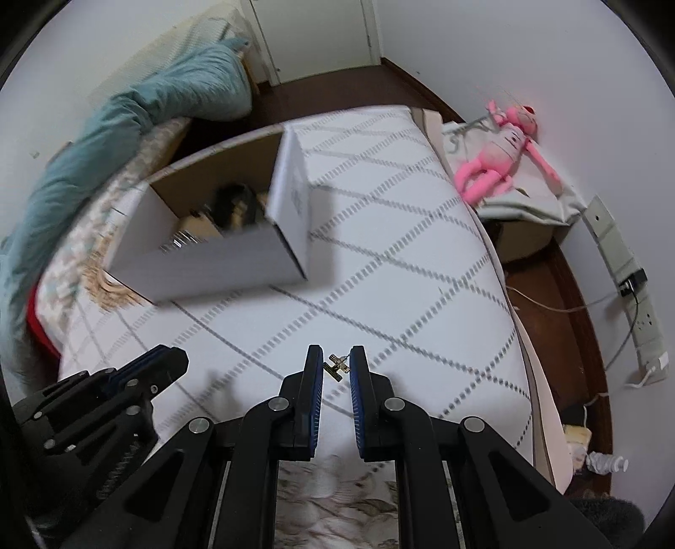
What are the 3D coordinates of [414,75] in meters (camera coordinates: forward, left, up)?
(1.127, -0.474, 1.267)

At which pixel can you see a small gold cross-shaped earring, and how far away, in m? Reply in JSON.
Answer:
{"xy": [336, 365], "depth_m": 0.123}

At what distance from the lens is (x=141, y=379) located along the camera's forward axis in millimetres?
96

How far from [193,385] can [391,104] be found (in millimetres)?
1483

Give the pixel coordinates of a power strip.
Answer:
(633,304)

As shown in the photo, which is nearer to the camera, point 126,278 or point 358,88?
point 126,278

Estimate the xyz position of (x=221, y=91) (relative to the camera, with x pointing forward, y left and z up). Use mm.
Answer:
(741, 452, 772)

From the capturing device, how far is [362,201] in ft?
0.74

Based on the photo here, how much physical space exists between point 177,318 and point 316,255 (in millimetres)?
140

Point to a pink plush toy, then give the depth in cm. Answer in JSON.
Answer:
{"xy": [502, 156], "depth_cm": 50.2}

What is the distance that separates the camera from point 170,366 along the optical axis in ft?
0.40

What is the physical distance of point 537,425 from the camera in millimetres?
130

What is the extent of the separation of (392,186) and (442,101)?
1180 millimetres

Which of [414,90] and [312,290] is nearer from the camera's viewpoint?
[312,290]

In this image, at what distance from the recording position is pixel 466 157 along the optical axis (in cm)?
57.3

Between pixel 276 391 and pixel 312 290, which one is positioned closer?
pixel 276 391

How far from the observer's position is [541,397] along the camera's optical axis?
14.6cm

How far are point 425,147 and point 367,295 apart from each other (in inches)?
7.59

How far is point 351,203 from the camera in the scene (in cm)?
22.7

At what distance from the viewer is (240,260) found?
0.17m
